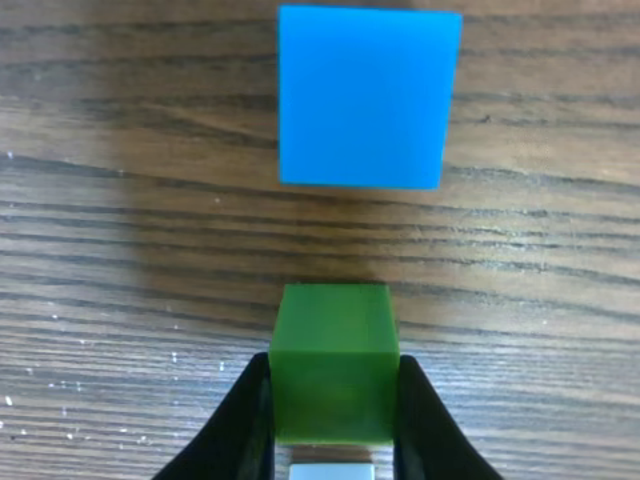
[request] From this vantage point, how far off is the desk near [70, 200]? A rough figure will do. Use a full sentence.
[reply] The z-distance from the camera to the desk near [70, 200] is 10 cm.
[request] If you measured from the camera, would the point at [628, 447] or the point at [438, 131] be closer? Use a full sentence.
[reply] Looking at the point at [628, 447] and the point at [438, 131], what sits nearer the lens is the point at [438, 131].
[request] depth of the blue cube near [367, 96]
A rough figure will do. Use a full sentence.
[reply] The blue cube near [367, 96] appears at a camera distance of 7 cm.
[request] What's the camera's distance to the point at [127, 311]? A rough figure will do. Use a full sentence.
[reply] Measured from the camera, the point at [127, 311] is 11 cm away.
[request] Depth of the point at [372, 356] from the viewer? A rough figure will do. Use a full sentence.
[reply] The point at [372, 356] sits 9 cm from the camera.
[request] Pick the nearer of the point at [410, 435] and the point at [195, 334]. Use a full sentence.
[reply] From the camera's viewpoint, the closer of the point at [410, 435] and the point at [195, 334] is the point at [410, 435].
